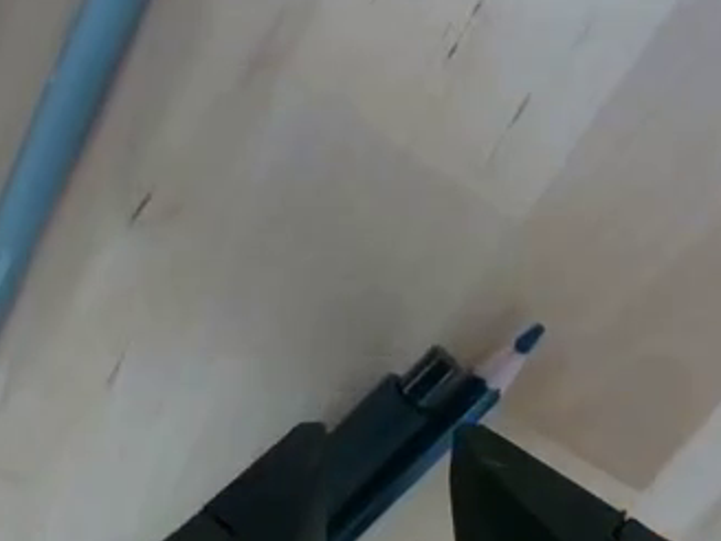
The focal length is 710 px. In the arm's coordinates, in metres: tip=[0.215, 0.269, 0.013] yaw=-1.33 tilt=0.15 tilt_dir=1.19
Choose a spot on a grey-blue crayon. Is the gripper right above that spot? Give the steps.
Grey-blue crayon: pixel (113, 7)
Spot straight below the gripper: (396, 420)
Gap right in the image ≈ -0.045 m
Gap up in the image ≈ 0.069 m
Image right, in the arm's axes = (cos(yaw), sin(yaw)) = (cos(-1.33), sin(-1.33)) = (0.238, -0.971)
Image up, in the arm's axes = (-sin(yaw), cos(yaw)) = (0.971, 0.238)
Move = gap right × image right + gap up × image up = -0.045 × (0.238, -0.971) + 0.069 × (0.971, 0.238) = (0.056, 0.060) m
New position = tip + move = (0.215, 0.269) + (0.056, 0.060) = (0.271, 0.329) m
Distance to move = √(0.056² + 0.060²) = 0.082 m
Lined up (within 0.02 m)? 0.082 ≥ 0.02, so no
